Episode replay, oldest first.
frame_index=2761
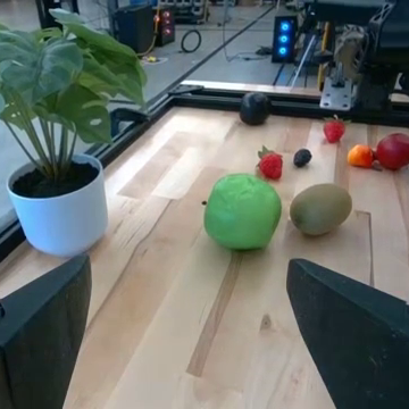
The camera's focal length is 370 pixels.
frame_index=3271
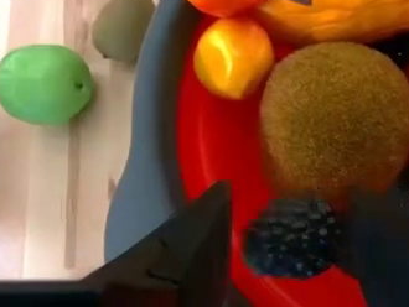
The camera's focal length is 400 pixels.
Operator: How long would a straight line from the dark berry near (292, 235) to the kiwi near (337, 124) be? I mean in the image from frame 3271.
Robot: Best guess: 4.0 centimetres.
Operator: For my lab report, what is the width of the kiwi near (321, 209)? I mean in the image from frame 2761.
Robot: Somewhere near 7.0 centimetres.
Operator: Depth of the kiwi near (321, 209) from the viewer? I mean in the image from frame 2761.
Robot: About 37.6 centimetres.
